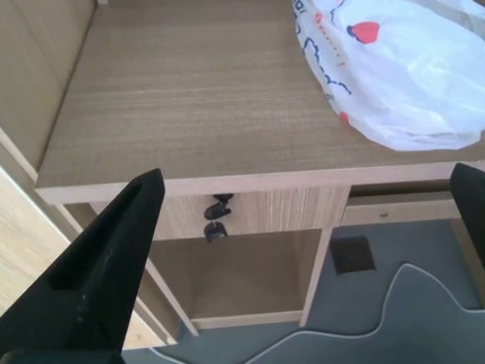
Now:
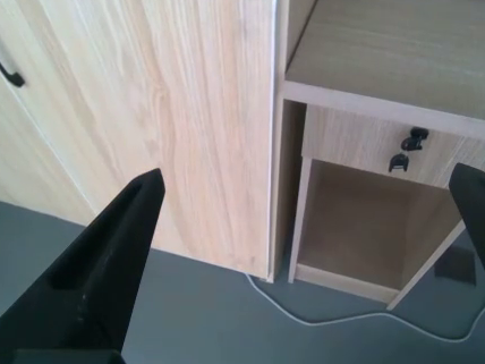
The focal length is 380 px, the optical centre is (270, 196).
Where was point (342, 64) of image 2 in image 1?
[108, 143]
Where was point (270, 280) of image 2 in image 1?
[172, 343]
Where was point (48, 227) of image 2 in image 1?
out of view
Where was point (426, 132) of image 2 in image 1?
[229, 194]
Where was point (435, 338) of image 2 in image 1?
[353, 338]
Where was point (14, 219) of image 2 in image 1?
out of view
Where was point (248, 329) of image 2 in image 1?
out of view
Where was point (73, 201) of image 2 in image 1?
out of view
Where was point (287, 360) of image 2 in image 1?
out of view
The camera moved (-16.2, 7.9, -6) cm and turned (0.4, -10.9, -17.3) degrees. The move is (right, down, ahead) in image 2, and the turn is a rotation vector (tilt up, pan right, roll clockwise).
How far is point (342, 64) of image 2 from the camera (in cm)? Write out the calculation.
Same point in image 1: (108, 143)
Lens distortion: small
Without the rotation = (108, 143) rotated by (-0.4, 10.9, 17.3) degrees = (208, 116)
Disparity in x = 208 - 342 = -134 px
Pixels from centre = 208 - 270 = -62 px
Depth = (focal length * move right - pixels from centre * move ahead) / disparity = (380 * (-16.2) - (-62) * (-6)) / (-134) = (-6156 - 372) / (-134) = -6528 / (-134) = 48.7 cm
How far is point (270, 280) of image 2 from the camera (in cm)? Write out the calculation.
Same point in image 1: (172, 343)
Lens distortion: small
Without the rotation = (172, 343) rotated by (-0.4, 10.9, 17.3) degrees = (207, 316)
Disparity in x = 207 - 270 = -63 px
Pixels from centre = 207 - 270 = -63 px
Depth = (focal length * move right - pixels from centre * move ahead) / disparity = (380 * (-16.2) - (-63) * (-6)) / (-63) = (-6156 - 378) / (-63) = -6534 / (-63) = 103.7 cm
